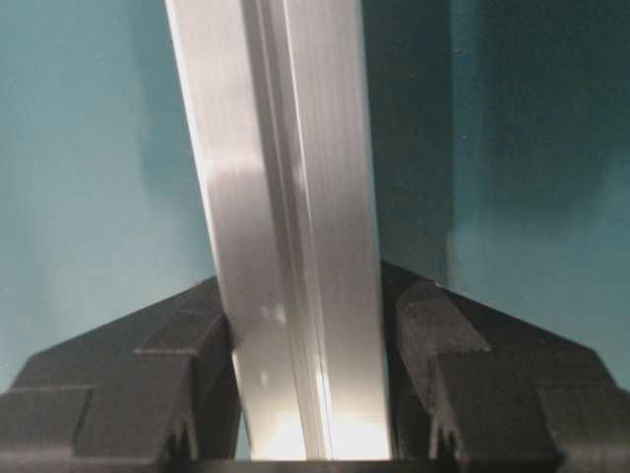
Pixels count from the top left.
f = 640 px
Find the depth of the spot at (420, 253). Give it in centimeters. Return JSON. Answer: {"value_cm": 16.8}
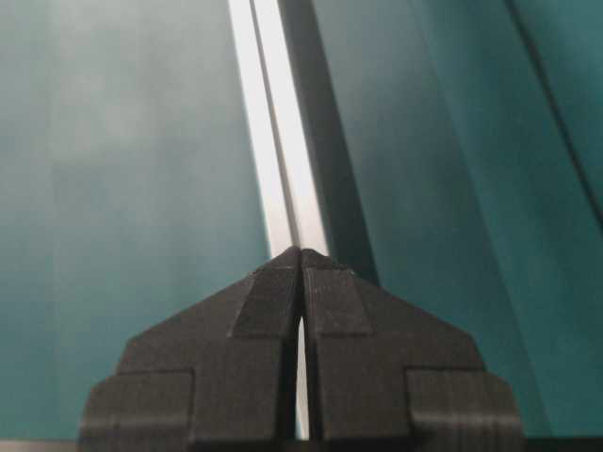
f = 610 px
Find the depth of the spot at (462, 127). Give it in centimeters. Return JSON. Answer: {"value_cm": 37.0}
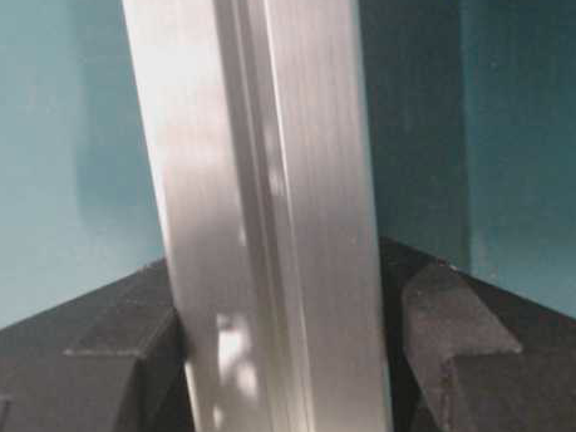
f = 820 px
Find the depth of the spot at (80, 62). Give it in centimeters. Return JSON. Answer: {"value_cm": 15.4}
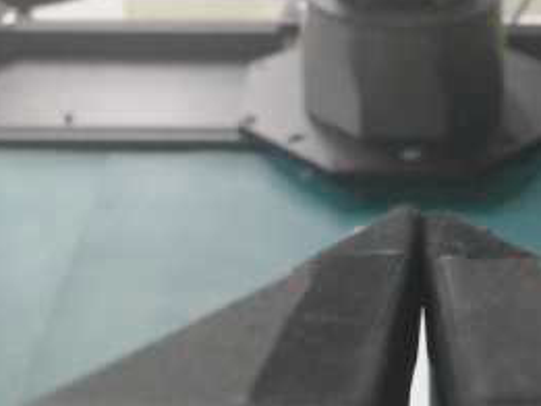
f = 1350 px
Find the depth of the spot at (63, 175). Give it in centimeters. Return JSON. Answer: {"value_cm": 67.6}
